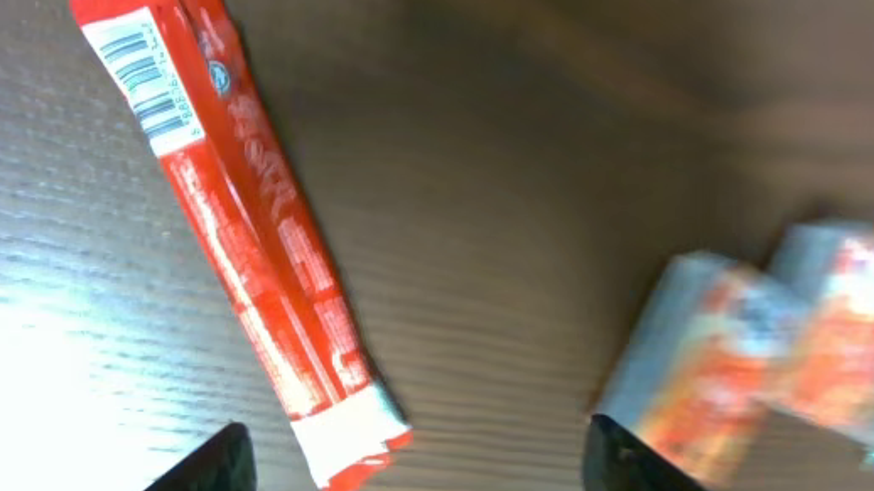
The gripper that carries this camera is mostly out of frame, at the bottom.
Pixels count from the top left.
Aim at the barcode located at (122, 36) image vertical direction = up
Aim at the packet located at (161, 32) image vertical direction = up
the barcode located at (122, 36) horizontal offset from tool tip = 6.9 cm to the left
L/R of the packet located at (161, 32) w.r.t. gripper = left
gripper advance to level with the packet located at (161, 32) = 7.3 cm
